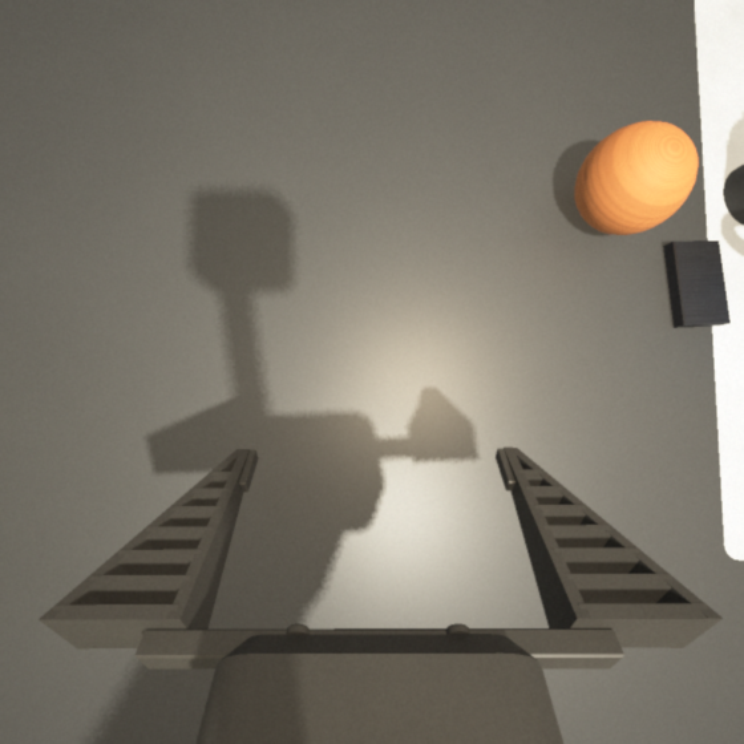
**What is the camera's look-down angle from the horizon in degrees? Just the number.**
83

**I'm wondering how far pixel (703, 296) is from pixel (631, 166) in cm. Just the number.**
10.1

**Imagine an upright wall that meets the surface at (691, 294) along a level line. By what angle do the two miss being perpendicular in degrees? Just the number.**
0

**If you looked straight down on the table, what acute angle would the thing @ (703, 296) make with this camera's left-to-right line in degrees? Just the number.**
87

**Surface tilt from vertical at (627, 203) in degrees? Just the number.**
27

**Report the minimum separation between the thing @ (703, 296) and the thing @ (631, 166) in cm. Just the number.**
2.4

